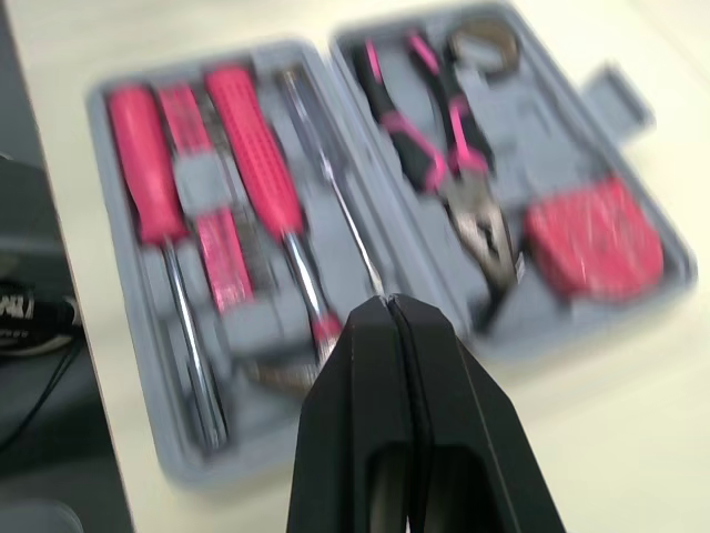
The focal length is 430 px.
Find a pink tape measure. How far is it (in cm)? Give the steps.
Location: (595, 244)
Opposite edges: (538, 266), (651, 227)
Size in pixels = √((651 − 538)² + (266 − 227)²) = 120 px
Physical size ≈ 5.4 cm
Distance from the camera = focal length × physical size ÷ size in pixels = 430 × 5.4 ÷ 120 = 19.4 cm
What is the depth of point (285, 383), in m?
0.165
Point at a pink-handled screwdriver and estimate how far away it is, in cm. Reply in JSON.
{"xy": [139, 136], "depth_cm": 20.1}
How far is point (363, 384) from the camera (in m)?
0.064
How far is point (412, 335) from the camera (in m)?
0.073
